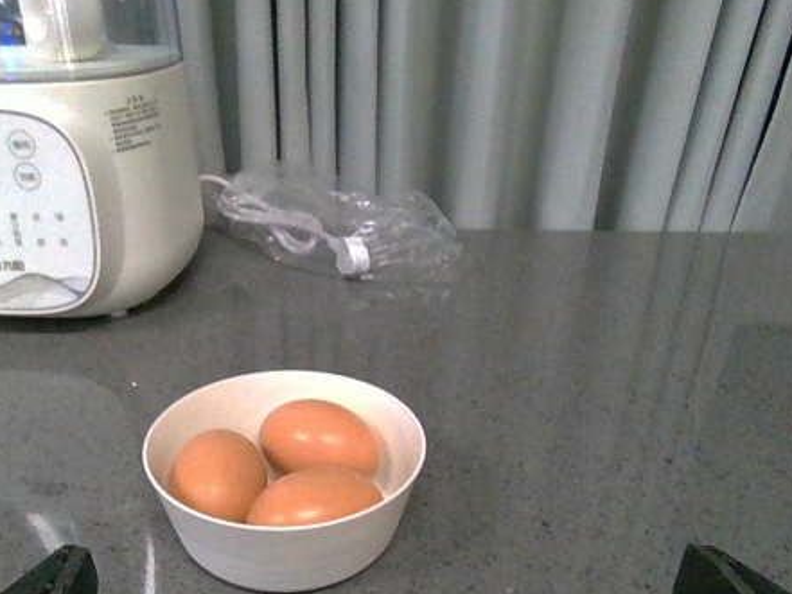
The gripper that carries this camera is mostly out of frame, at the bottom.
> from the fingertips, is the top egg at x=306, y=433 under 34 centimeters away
yes
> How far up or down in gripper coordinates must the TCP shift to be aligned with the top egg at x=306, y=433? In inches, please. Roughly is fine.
down 4 inches
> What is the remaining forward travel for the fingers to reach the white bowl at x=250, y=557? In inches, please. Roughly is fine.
around 5 inches
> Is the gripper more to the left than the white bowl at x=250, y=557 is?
no
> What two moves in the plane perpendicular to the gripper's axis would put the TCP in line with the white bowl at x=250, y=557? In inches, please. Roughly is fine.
left 1 inch and down 4 inches
